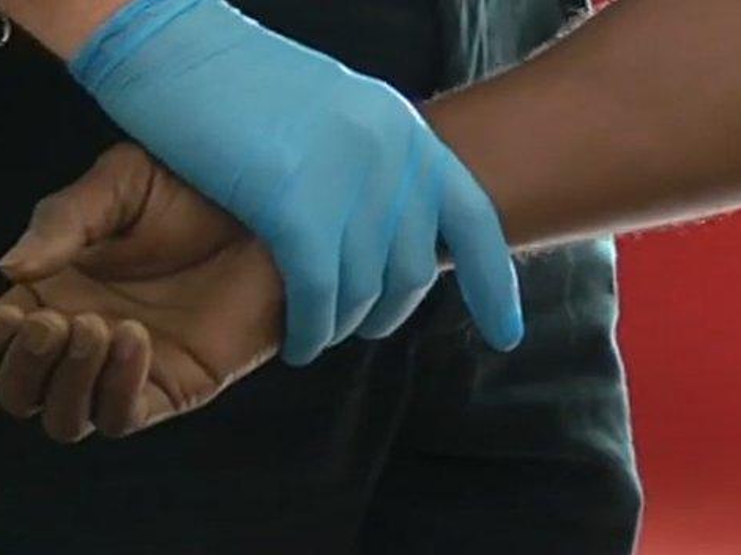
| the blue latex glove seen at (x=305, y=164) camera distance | 1143 millimetres |
